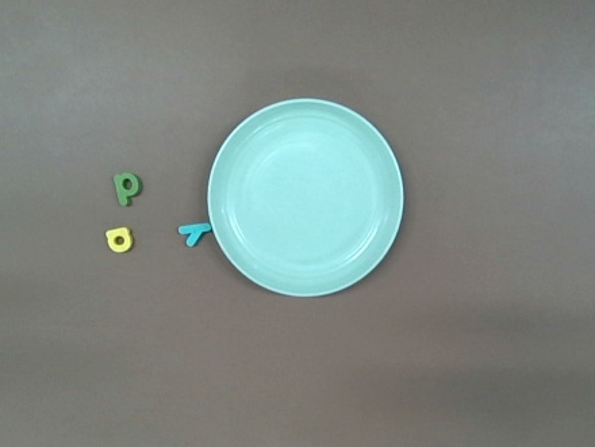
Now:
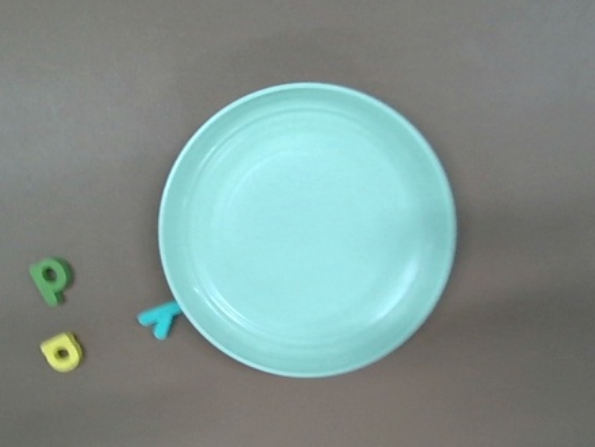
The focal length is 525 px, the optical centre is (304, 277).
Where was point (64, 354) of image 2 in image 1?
[120, 240]
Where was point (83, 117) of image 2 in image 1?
[179, 86]
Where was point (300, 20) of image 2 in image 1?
[335, 61]
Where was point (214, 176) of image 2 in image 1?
[255, 146]
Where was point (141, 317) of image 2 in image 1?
[180, 228]
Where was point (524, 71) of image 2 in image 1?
[469, 129]
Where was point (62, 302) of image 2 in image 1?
[130, 205]
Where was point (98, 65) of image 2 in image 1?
[198, 55]
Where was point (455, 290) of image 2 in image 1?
[394, 261]
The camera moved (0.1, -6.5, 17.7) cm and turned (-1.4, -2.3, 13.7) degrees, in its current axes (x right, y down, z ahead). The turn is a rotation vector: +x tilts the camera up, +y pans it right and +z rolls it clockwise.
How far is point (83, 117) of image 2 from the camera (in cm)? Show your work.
Match in image 1: (179, 86)
Lens distortion: small
With the camera's turn undone = (179, 86) rotated by (1.4, 2.3, -13.7) degrees = (157, 106)
Shift in x = 157 - 83 = 74 px
Pixels from centre = 157 - 304 = -147 px
Depth = (focal length × move right - pixels from centre × move ahead) / shift = (525 × 0.1 - (-147) × 17.7) / 74 = (52.5 - (-2601.9)) / 74 = 2654.4 / 74 = 35.9 cm
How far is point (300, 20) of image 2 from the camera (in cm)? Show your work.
Match in image 1: (335, 61)
Lens distortion: small
With the camera's turn undone = (335, 61) rotated by (1.4, 2.3, -13.7) degrees = (302, 42)
Shift in y = 42 - 20 = 22 px
Pixels from centre = 42 - 277 = -235 px
Depth = (focal length × move down - pixels from centre × move ahead) / shift = (525 × (-6.5) - (-235) × 17.7) / 22 = (-3412.5 - (-4159.5)) / 22 = 747 / 22 = 34.0 cm
